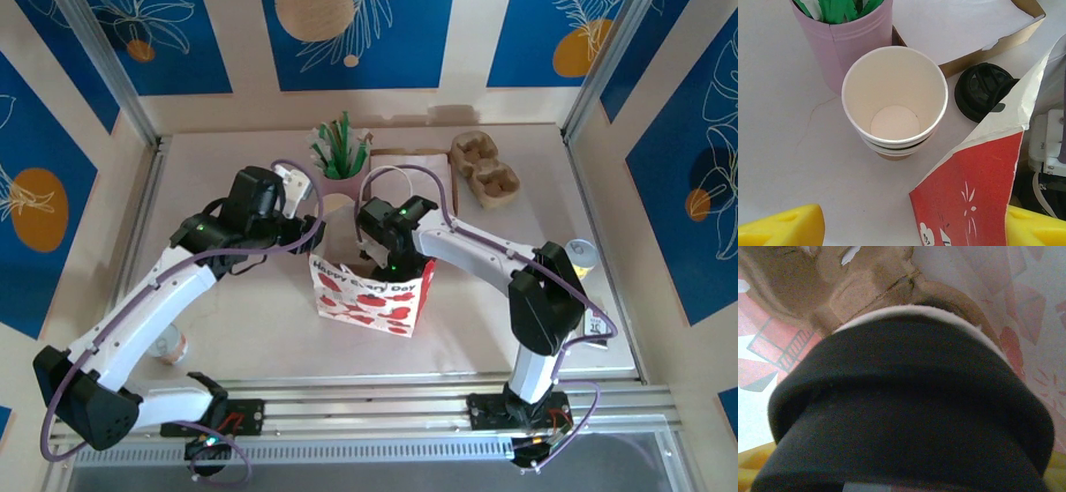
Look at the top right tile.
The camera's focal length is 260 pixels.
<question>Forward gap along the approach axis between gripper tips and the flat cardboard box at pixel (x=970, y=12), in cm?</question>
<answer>Approx. 36.5 cm.</answer>
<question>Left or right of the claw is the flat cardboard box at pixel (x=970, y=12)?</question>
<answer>Right.</answer>
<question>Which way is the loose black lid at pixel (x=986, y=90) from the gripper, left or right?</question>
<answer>Right.</answer>
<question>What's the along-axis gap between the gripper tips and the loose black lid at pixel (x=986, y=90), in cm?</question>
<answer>Approx. 26.4 cm.</answer>
